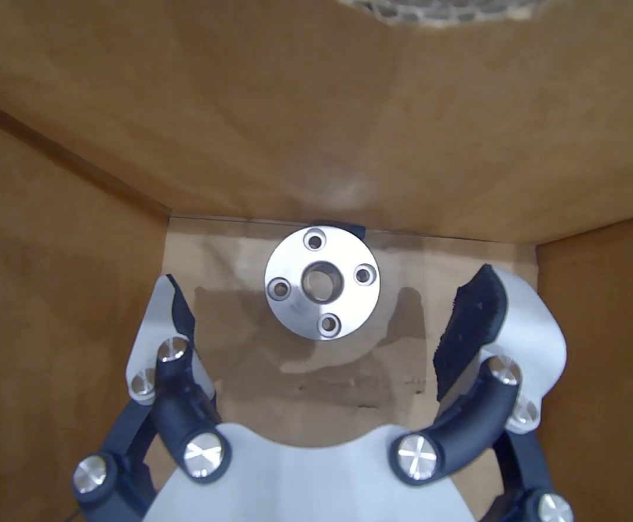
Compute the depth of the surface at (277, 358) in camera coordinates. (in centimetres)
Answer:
15.7 centimetres
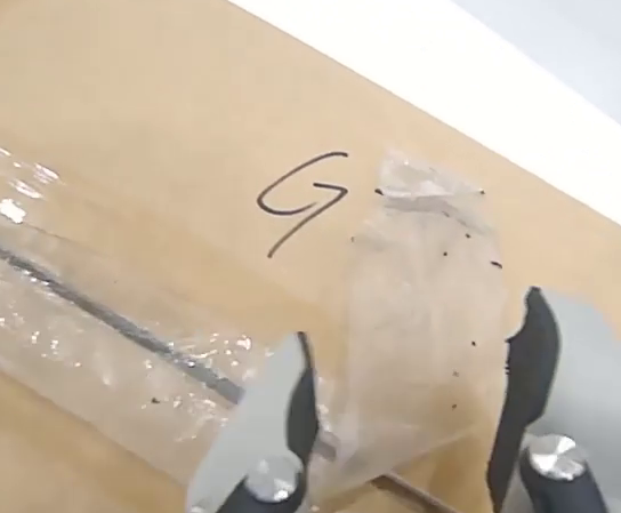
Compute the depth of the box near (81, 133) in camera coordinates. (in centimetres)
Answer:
18.5 centimetres
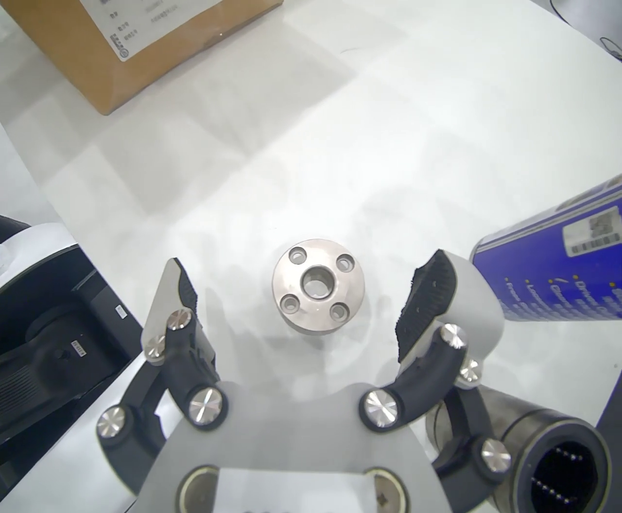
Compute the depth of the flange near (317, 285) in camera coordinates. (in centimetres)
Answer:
16.3 centimetres
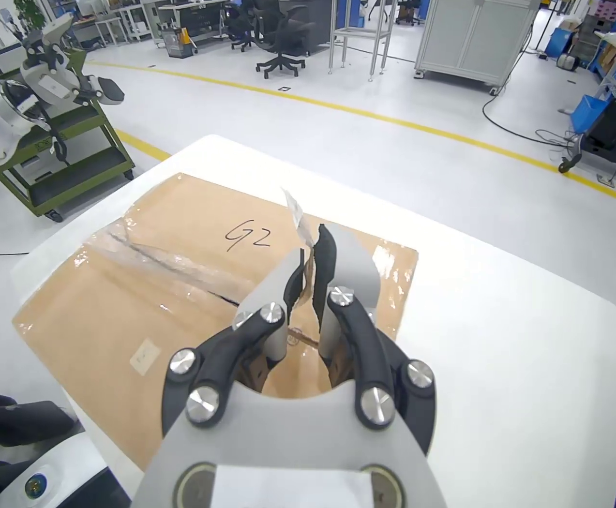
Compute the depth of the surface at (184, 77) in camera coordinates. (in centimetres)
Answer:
283.5 centimetres
